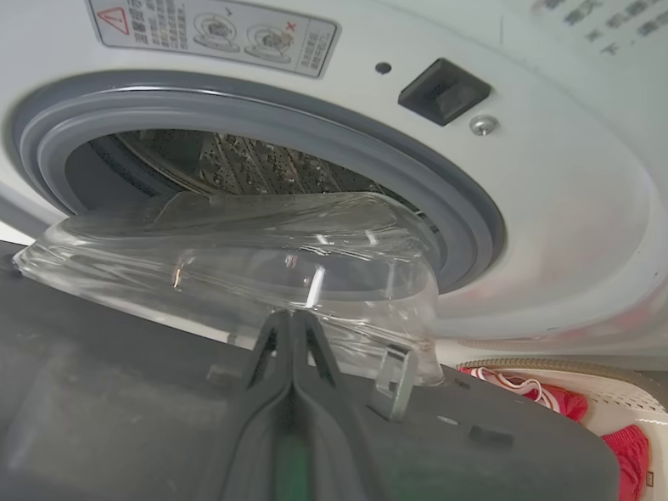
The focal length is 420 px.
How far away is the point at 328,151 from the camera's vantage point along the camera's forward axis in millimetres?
175

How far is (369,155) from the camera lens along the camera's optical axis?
0.176 meters

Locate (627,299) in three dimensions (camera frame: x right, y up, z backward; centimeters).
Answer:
(17.6, -3.0, -27.2)

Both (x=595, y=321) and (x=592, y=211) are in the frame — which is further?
(x=595, y=321)

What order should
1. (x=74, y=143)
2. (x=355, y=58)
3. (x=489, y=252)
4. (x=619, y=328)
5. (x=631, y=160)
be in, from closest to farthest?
(x=355, y=58) → (x=631, y=160) → (x=74, y=143) → (x=489, y=252) → (x=619, y=328)

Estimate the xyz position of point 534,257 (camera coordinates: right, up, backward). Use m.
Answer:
(0.116, -0.004, -0.260)

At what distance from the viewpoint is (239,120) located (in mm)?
163

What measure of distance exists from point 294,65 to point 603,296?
25.2cm

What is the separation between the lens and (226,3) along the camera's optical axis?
0.114 metres

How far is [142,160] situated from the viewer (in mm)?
359

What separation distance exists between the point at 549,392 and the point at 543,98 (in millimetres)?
419

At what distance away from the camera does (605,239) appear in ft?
0.736

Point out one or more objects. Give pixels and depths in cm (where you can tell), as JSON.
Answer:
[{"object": "drum", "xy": [245, 163]}, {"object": "dark latch socket", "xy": [442, 88], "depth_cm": 13.8}, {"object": "grey rubber ring", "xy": [457, 197]}, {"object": "glass bowl", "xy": [245, 249]}]

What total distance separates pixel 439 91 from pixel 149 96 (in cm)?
10.7

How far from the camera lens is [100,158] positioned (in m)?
0.304

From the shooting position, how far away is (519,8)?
3.56 inches

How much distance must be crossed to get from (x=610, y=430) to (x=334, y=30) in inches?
20.20

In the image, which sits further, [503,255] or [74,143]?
[503,255]
